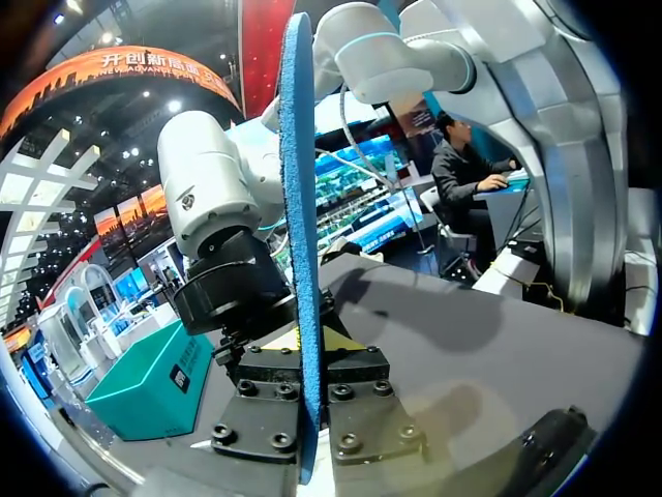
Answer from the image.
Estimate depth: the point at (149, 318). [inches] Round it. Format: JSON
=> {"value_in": 133}
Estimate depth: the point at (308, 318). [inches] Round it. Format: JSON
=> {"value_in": 3}
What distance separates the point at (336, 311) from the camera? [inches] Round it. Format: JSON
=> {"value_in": 21}
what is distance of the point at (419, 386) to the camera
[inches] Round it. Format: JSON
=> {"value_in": 9}
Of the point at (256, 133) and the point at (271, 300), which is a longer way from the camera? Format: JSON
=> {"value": "point at (256, 133)"}
